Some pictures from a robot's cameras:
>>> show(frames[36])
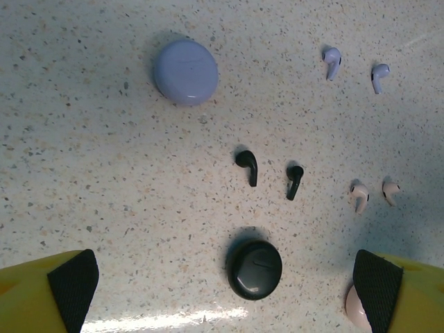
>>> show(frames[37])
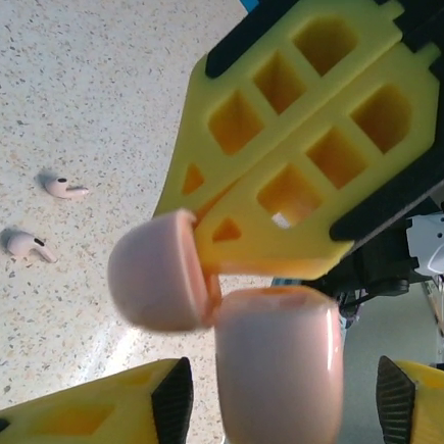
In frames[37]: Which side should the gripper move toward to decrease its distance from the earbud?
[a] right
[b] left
b
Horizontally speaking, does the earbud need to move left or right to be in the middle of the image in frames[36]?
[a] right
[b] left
b
